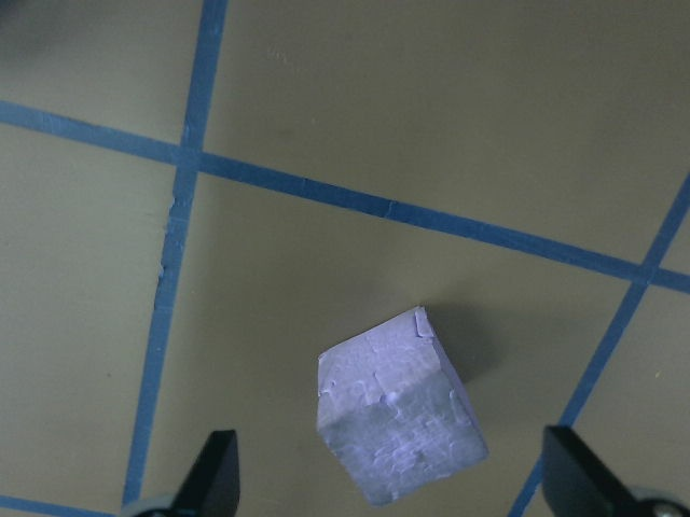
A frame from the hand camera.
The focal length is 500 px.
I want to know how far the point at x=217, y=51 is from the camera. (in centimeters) 21.6 cm
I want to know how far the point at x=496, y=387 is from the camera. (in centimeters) 28.4 cm
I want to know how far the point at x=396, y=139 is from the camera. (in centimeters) 23.2 cm
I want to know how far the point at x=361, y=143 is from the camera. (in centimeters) 23.2 cm
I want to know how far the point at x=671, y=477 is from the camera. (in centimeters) 31.4 cm
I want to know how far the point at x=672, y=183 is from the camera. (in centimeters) 24.4 cm
